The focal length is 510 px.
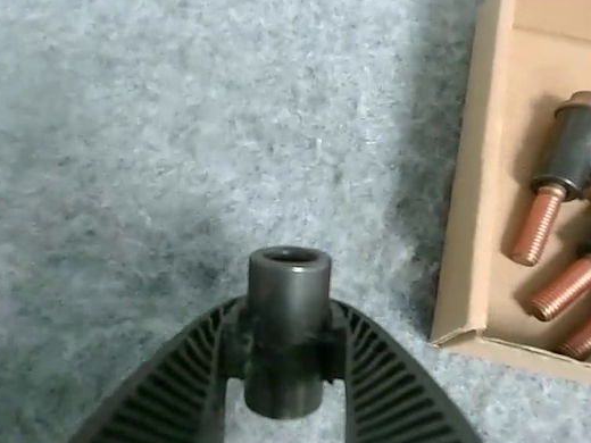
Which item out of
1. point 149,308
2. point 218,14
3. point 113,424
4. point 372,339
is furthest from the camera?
point 218,14

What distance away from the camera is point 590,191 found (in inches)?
7.68

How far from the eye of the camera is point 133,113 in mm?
204

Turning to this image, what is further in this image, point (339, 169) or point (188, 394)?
point (339, 169)

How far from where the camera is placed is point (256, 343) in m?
0.115

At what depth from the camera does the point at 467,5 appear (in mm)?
231

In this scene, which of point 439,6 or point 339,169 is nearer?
point 339,169

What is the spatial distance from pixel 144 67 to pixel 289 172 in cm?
7.5

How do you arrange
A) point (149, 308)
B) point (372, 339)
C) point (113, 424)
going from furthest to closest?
1. point (149, 308)
2. point (372, 339)
3. point (113, 424)

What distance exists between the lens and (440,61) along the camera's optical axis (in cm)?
21.9

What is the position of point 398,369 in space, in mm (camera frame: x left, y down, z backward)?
(-20, 29, -101)

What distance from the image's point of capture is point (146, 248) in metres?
0.185

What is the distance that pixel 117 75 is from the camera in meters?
0.211

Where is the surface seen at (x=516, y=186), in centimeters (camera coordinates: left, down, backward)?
(-8.8, -1.4, -20.1)

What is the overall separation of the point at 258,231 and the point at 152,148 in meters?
0.053

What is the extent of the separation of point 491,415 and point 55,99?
19.9 cm

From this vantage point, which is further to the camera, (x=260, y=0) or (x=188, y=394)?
(x=260, y=0)

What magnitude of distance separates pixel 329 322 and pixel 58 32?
0.178 m

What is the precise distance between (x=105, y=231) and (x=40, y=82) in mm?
71

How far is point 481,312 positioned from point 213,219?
98 mm

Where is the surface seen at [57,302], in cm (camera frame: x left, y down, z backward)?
(8.0, 2.7, -17.7)

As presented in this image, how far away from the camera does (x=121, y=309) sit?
0.177 meters

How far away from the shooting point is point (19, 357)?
6.74 inches
